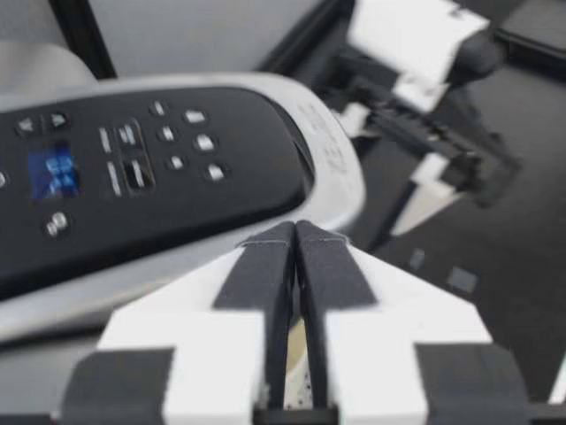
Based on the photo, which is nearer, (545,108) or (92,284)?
(92,284)

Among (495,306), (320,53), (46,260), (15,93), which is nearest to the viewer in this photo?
(46,260)

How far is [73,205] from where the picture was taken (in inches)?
7.98

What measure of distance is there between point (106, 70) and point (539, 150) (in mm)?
436

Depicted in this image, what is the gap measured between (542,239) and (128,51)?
16.00 inches

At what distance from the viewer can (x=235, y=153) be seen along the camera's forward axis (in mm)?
228

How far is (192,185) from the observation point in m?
0.214

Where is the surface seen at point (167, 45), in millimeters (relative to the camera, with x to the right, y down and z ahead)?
(-111, -137, 471)

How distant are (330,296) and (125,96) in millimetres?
193

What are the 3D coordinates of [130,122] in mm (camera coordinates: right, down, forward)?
(-69, -35, 230)

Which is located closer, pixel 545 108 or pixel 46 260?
pixel 46 260

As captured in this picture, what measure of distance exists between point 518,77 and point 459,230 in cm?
22.6

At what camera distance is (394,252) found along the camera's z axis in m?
0.539

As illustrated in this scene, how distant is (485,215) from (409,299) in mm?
511

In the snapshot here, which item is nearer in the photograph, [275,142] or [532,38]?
[275,142]

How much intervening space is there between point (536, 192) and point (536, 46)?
17.3 centimetres

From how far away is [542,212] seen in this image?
554mm

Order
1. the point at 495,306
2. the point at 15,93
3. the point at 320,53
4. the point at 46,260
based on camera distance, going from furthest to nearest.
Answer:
the point at 320,53, the point at 495,306, the point at 15,93, the point at 46,260

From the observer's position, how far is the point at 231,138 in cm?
23.3

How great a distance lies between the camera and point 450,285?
0.517 m

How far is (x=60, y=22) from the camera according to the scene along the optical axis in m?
0.366

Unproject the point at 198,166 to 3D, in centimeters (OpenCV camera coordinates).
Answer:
(-4.0, -1.7, 22.0)

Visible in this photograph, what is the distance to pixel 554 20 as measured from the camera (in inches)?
24.94
